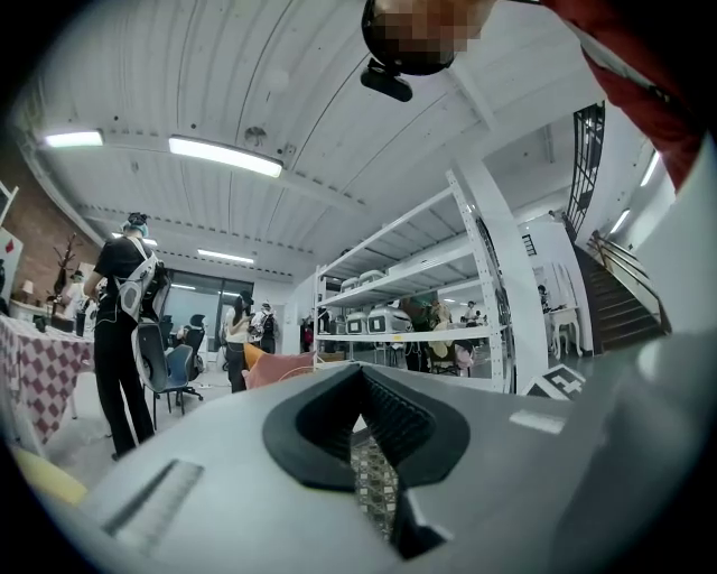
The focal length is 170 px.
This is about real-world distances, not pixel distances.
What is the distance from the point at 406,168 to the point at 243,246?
339.2cm

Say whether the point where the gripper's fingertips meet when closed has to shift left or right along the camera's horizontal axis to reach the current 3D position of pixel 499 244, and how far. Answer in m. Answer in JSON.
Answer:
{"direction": "right", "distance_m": 1.011}

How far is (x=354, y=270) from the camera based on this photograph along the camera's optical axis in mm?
2176

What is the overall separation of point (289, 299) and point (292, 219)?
3.165m

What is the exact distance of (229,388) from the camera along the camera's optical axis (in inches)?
88.54

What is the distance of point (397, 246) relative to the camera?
157.0 centimetres

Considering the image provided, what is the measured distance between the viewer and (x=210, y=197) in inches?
75.19

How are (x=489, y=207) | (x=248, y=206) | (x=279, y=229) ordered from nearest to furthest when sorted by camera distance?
(x=489, y=207), (x=248, y=206), (x=279, y=229)

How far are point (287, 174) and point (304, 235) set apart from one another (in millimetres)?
1546

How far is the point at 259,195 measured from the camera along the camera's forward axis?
2.075m

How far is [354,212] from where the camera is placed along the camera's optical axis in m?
2.297

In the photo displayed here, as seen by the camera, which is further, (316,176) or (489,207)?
(316,176)

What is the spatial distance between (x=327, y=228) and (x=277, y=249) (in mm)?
1382

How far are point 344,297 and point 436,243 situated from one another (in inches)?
41.59

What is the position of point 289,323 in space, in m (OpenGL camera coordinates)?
(-1.957, -1.198, -4.850)

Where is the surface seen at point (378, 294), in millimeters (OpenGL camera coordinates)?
(232, -102, -1640)

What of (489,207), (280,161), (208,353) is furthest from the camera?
(208,353)

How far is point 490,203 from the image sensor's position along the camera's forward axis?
1033 mm

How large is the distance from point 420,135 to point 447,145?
1.094 ft

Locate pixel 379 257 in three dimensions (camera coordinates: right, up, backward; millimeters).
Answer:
(268, 289, -1804)

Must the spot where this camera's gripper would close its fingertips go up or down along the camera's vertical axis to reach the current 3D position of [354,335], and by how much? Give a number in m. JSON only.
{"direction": "down", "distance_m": 0.401}

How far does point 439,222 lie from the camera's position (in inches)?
47.10

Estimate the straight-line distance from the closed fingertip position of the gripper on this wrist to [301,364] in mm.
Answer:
1654

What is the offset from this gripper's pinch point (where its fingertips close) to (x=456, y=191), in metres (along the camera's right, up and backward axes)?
(0.595, 0.602, -0.726)

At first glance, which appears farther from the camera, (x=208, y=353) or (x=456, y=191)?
(x=208, y=353)

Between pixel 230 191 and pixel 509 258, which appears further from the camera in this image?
pixel 230 191

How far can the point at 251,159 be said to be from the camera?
119.2cm
